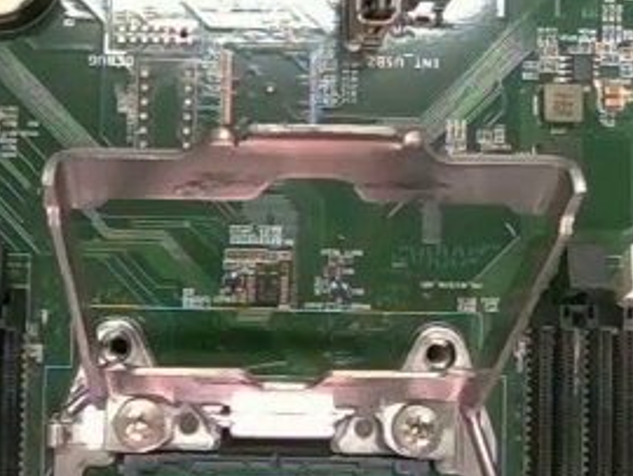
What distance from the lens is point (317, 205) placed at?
0.165 meters

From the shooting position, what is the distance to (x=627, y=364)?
0.165 m

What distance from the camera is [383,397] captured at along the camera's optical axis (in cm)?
16.1

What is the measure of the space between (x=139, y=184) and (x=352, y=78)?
4.2cm

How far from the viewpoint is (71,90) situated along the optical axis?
16.2cm

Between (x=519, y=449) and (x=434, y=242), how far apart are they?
0.039 metres

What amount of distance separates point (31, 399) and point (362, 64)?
83 millimetres

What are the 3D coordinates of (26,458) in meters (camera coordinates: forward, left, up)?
(0.156, 0.050, -0.038)

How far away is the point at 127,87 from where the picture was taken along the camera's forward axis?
0.535ft

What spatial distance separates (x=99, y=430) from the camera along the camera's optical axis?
156 millimetres

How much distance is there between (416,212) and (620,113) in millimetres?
41

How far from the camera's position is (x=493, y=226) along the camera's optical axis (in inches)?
6.62

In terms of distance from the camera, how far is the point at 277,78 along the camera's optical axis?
166mm

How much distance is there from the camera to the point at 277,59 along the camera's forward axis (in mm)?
166

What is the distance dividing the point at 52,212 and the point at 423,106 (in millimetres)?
68

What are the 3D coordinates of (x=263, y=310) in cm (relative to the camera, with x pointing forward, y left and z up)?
(16.3, 0.9, -1.3)

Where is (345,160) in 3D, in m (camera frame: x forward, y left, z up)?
(0.164, -0.005, 0.013)

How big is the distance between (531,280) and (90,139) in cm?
8.2
